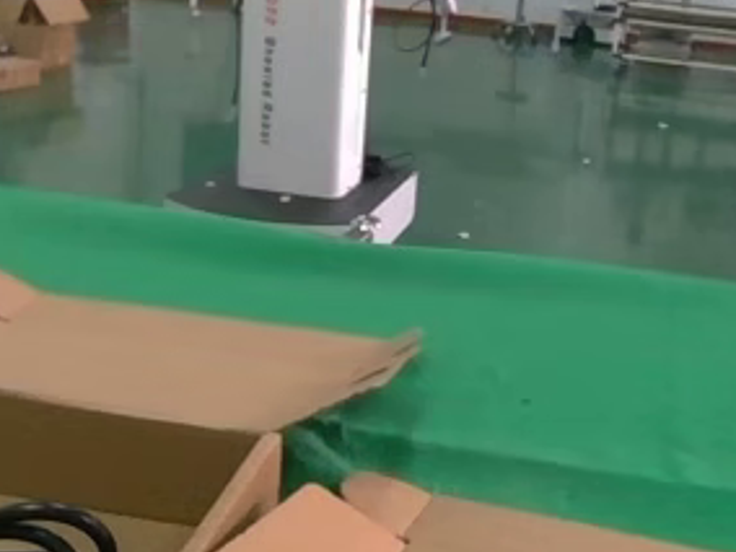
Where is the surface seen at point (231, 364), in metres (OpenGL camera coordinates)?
(-0.078, -0.050, -0.607)

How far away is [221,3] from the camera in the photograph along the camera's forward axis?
697.0 centimetres

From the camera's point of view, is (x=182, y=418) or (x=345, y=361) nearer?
(x=182, y=418)

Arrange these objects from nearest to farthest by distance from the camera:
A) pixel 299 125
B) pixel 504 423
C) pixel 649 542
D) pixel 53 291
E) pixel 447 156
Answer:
pixel 649 542, pixel 504 423, pixel 53 291, pixel 299 125, pixel 447 156

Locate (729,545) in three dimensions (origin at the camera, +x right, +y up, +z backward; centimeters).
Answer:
(17.1, -12.8, -47.5)

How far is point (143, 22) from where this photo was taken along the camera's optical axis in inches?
258.58

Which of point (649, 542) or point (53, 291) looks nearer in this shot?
point (649, 542)

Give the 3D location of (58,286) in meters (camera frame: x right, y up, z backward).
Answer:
(-0.219, -0.006, -0.753)

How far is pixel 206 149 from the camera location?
412.4 centimetres

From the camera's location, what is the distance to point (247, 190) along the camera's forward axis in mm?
2696

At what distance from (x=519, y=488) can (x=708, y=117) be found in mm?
4791

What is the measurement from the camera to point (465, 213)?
11.470 feet

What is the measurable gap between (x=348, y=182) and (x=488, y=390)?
7.030ft

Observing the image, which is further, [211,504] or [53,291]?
[53,291]

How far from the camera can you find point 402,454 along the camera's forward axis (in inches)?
21.36

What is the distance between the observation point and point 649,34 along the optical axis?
6.006 m

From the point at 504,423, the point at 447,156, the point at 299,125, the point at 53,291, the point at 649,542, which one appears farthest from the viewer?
the point at 447,156

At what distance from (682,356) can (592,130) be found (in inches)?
161.65

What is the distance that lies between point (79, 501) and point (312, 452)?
10.9 centimetres

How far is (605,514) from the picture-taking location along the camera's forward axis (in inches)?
19.53

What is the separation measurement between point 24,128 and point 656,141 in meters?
2.720

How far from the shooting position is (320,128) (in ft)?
8.583

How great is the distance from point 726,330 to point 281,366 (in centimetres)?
32.1
